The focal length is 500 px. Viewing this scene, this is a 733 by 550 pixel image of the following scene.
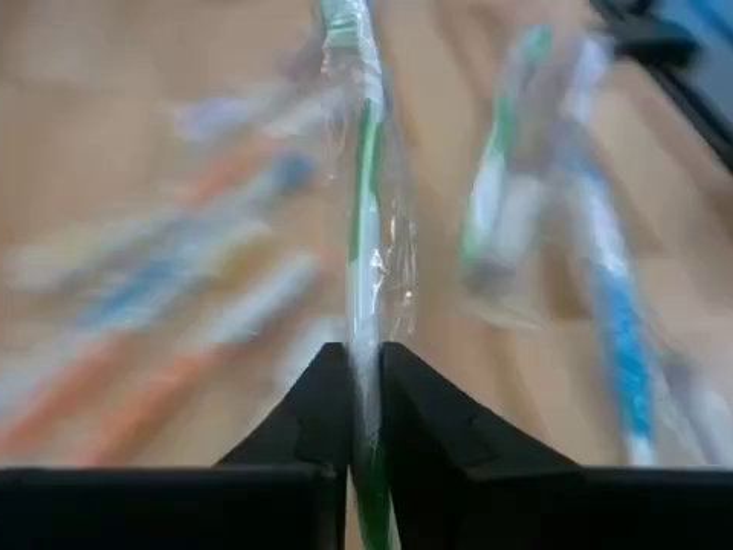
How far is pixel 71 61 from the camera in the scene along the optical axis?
268mm

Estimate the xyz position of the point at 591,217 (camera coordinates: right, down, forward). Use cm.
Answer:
(9.6, -2.5, 22.1)

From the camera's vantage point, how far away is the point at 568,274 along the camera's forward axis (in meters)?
0.201

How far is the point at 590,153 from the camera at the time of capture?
246 mm

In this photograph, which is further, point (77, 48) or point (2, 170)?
point (77, 48)

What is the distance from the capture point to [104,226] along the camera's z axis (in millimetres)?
197

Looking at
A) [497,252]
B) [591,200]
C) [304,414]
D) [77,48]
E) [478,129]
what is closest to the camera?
[304,414]

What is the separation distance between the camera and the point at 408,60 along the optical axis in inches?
11.32

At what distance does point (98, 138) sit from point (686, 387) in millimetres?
267

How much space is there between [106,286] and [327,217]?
0.299ft

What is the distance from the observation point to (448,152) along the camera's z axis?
9.48 inches

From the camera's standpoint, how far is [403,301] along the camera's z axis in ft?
0.609

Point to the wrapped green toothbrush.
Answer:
(362,199)

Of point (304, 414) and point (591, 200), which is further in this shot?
point (591, 200)

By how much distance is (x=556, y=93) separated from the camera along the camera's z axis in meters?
0.275

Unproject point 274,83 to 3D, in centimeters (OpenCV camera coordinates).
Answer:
(-5.0, -10.4, 26.5)

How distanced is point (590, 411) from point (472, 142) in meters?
0.136

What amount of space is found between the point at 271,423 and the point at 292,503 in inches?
1.36
